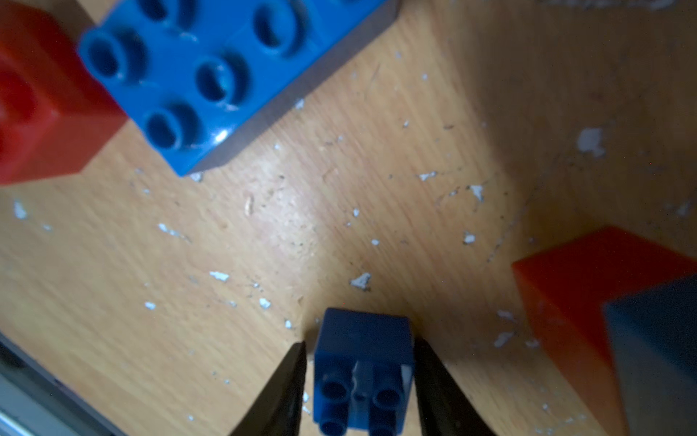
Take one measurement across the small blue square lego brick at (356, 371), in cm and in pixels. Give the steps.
Physical span ≈ 3.1 cm
Opposite edges: (314, 371), (413, 373)
Span in pixels = sqrt((413 - 314)^2 + (373 - 371)^2) = 99 px
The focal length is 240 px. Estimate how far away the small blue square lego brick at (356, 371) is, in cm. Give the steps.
Distance = focal length * physical span / span in pixels = 240 * 3.1 / 99 = 7.5 cm
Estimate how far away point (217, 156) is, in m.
0.064
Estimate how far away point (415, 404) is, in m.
0.106
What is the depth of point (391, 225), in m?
0.080
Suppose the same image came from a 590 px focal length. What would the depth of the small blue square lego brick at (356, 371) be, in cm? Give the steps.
Distance = focal length * physical span / span in pixels = 590 * 3.1 / 99 = 18.5 cm
